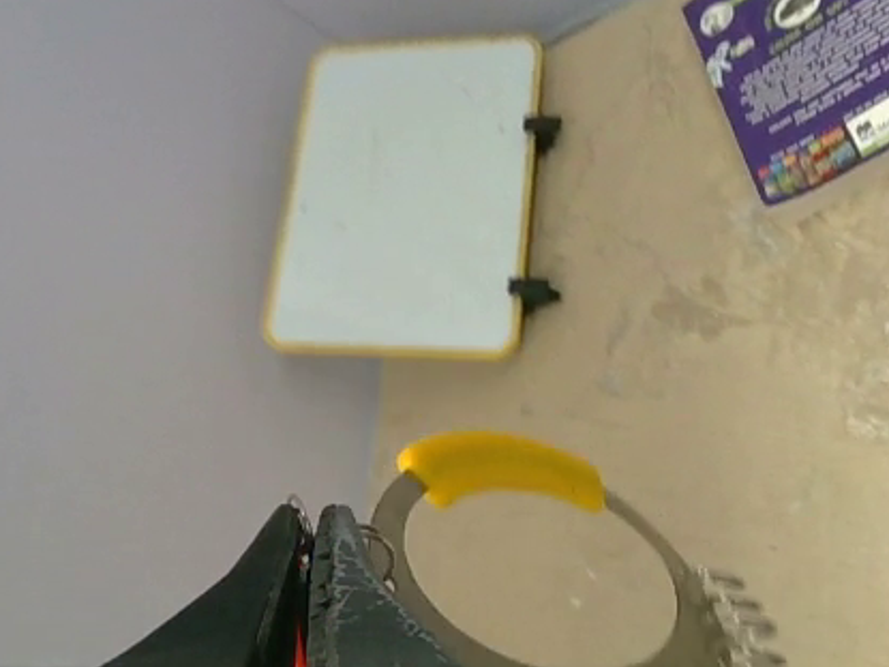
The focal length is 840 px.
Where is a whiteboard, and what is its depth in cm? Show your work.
Pixel: (403, 239)
Endpoints: (289, 185), (529, 204)
Apparent span = sqrt((529 - 289)**2 + (204 - 185)**2) = 241 px
True span ~ 21.0 cm
Depth = focal length * true span / apparent span = 840 * 21.0 / 241 = 73.2 cm
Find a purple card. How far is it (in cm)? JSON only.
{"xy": [832, 41], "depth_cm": 51.2}
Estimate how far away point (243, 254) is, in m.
0.730
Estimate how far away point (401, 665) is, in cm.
7.9
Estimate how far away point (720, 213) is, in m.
0.562
